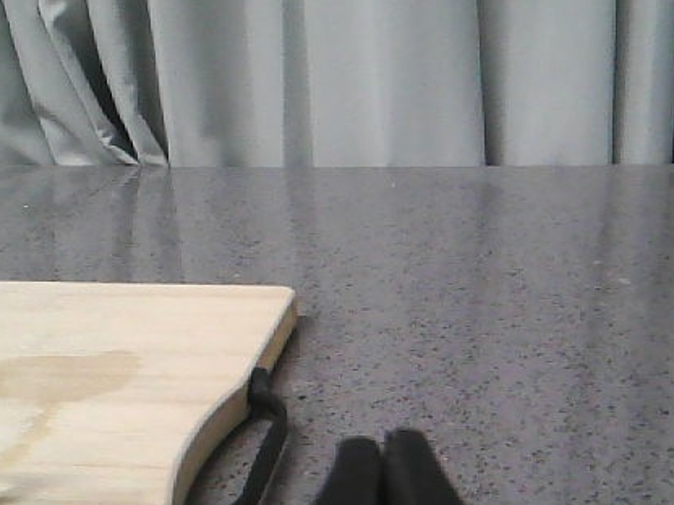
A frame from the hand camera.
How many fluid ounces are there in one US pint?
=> There are 16 US fluid ounces in one US pint.
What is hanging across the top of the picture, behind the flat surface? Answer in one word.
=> Curtains
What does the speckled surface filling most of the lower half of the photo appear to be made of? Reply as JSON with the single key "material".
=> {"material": "stone"}
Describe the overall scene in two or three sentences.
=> A light wooden board with a curved edge lies at the left of a speckled dark grey countertop, with a thin black cord-like item beside it. Pale grey curtains hang across the background. Dark gripper tips poke in at the bottom of the view, and much of the counter is empty.
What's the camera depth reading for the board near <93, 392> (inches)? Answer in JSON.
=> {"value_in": 12.3}
